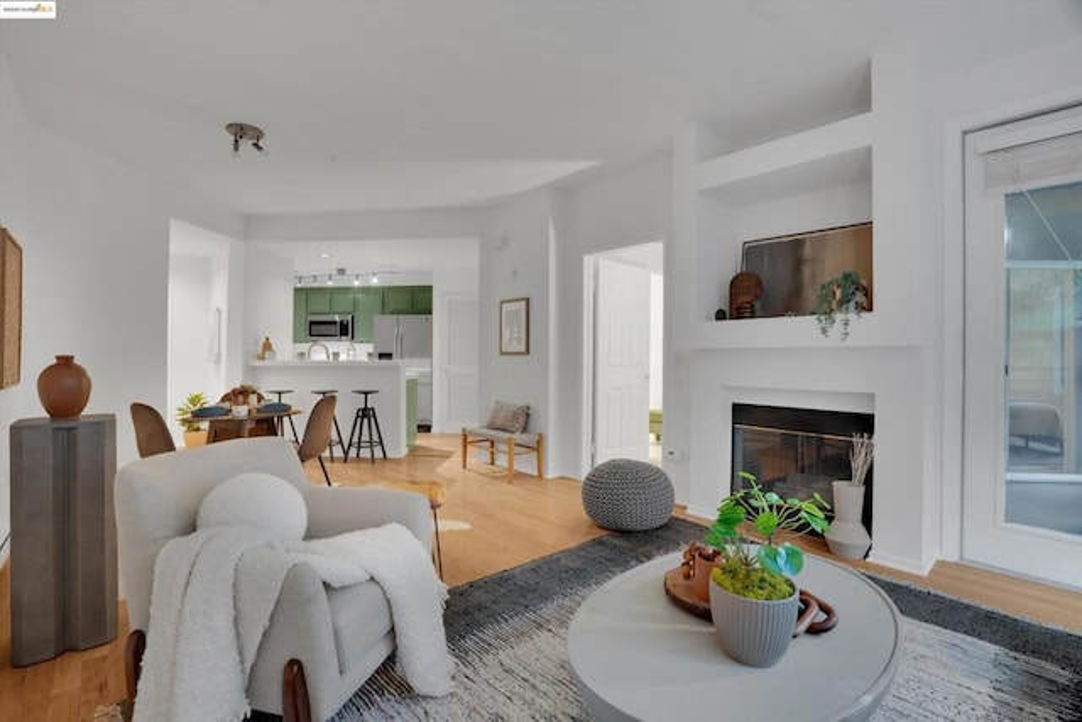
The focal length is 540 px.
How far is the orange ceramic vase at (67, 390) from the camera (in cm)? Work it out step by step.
Opposite edges: (64, 354), (64, 419)
Actual size ≈ 24.8 cm
Size in pixels = 419 - 354 = 65 px
Depth = focal length × actual size / size in pixels = 540 × 24.8 / 65 = 206.0 cm
